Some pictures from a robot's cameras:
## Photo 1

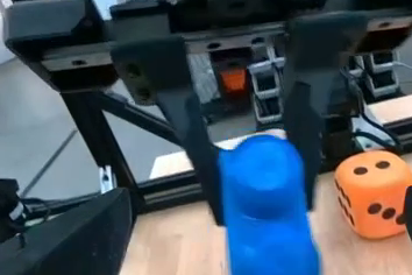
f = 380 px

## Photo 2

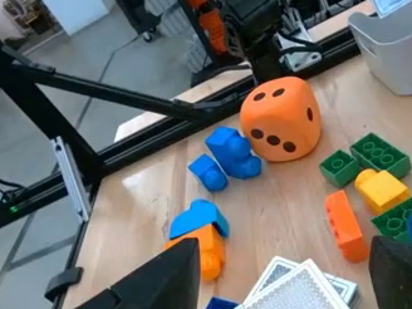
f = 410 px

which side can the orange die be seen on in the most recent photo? right
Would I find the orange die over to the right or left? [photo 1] right
